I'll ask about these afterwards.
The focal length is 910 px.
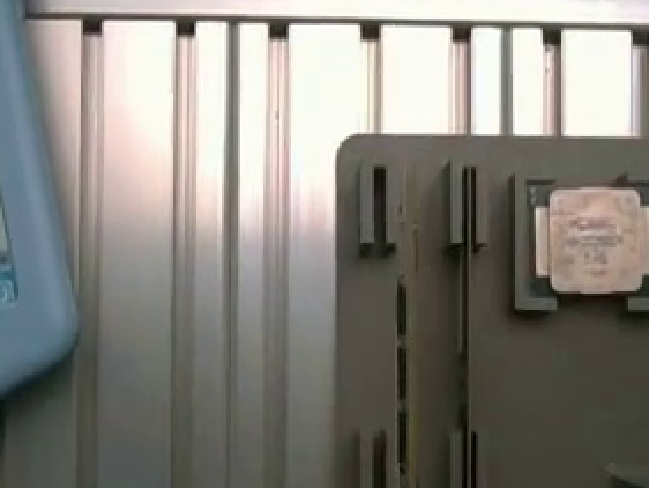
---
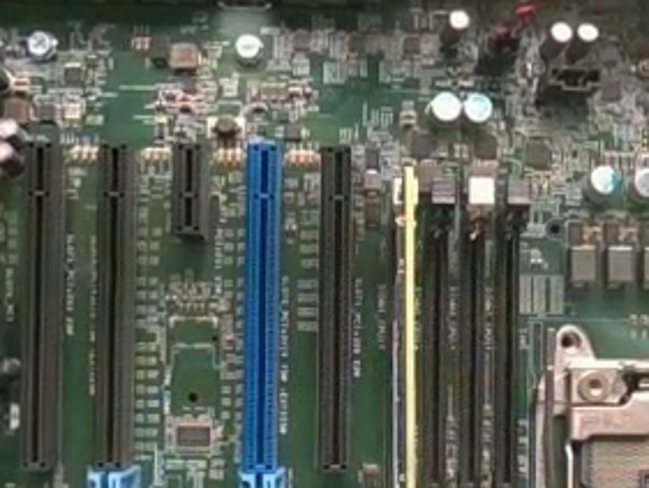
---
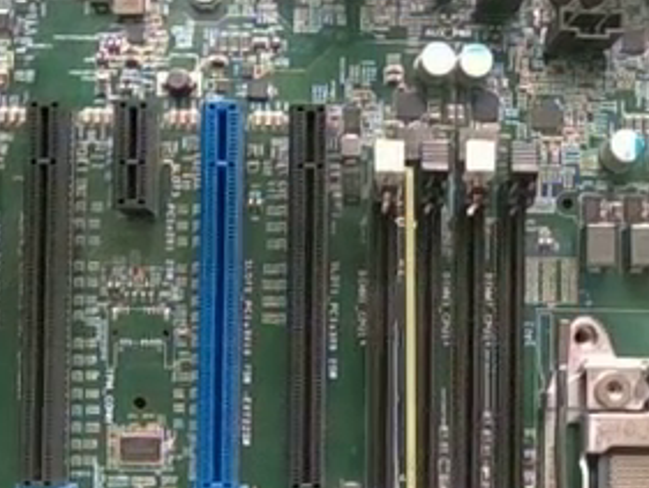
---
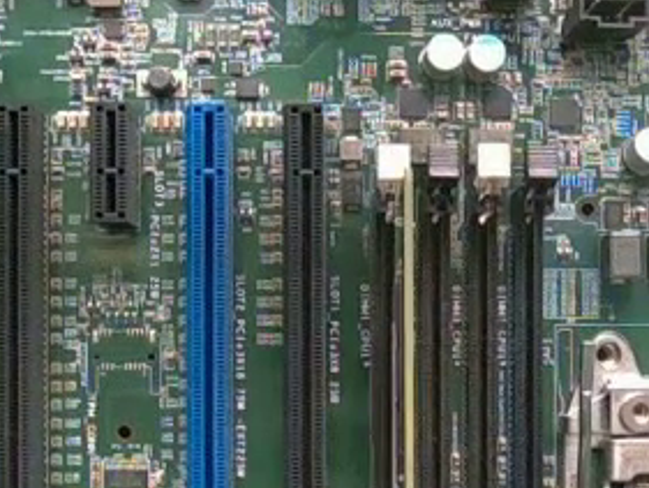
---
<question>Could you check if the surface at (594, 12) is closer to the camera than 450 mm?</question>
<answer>Yes</answer>
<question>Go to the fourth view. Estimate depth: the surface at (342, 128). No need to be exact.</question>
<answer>It's about 205 mm away.</answer>
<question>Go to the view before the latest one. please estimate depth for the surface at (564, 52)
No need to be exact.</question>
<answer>227 mm.</answer>
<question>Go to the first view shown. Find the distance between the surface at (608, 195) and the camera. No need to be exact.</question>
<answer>That's 374 mm.</answer>
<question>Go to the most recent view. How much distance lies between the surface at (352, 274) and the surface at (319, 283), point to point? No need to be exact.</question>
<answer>They're about 8 mm apart.</answer>
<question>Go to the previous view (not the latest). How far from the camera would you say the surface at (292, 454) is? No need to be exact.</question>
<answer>Somewhere near 208 mm.</answer>
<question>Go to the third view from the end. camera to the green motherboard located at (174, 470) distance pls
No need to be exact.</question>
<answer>The camera is 253 mm from the green motherboard located at (174, 470).</answer>
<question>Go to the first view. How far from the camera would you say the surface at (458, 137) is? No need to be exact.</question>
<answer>Roughly 393 mm from the viewpoint.</answer>
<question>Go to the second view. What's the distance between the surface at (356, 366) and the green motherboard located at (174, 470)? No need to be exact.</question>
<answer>Somewhere around 59 mm.</answer>
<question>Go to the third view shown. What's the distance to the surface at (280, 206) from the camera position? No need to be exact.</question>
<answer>About 222 mm from the camera.</answer>
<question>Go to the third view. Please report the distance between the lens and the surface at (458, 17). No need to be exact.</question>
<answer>It's roughly 229 mm from the lens.</answer>
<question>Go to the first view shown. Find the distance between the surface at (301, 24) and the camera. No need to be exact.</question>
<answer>Looks like 407 mm.</answer>
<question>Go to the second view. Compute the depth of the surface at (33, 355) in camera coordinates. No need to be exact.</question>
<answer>Its depth is about 248 mm.</answer>
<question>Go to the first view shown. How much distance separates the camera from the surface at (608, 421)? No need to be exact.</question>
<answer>Depth: 376 mm.</answer>
